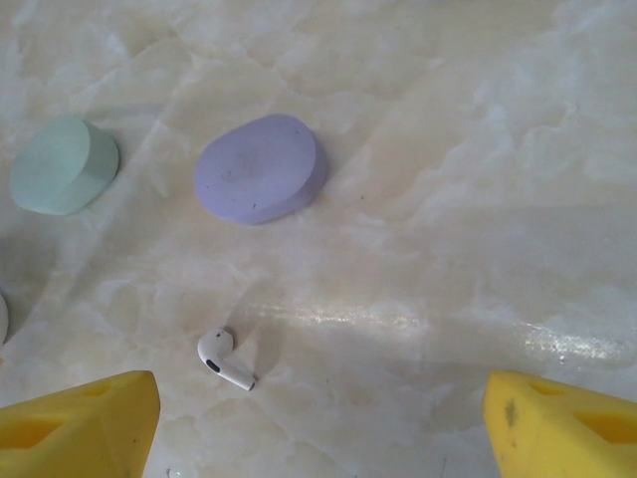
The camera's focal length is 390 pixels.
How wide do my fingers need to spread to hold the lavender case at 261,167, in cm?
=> 5.9 cm
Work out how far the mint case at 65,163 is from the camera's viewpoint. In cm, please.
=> 20.0 cm
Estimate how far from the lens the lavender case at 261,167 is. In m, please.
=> 0.165 m
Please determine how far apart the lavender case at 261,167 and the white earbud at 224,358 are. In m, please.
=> 0.091 m
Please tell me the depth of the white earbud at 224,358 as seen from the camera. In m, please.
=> 0.184 m
